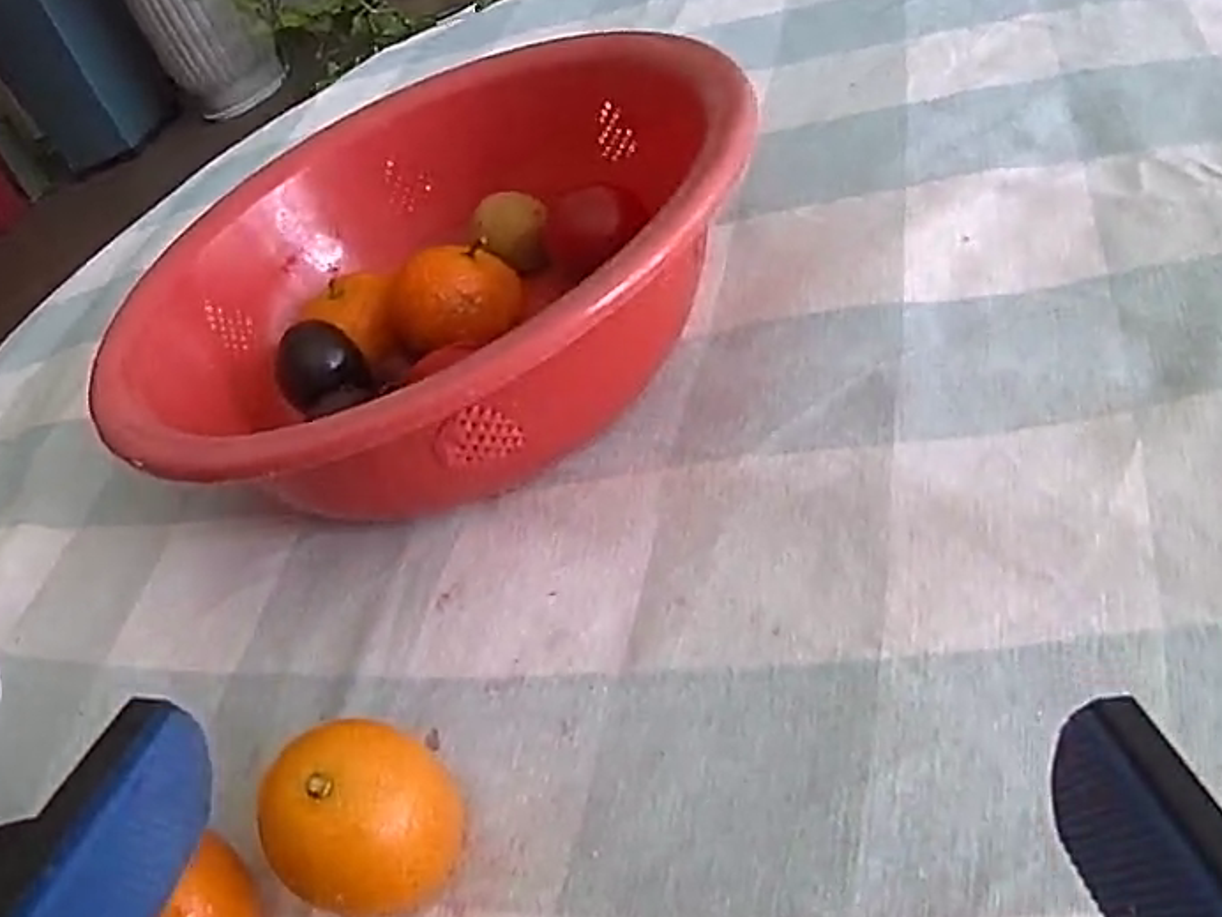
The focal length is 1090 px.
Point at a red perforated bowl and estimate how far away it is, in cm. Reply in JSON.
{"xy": [657, 115], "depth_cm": 31.1}
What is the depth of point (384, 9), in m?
2.076
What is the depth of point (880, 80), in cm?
36.5
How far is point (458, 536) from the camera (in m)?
0.265
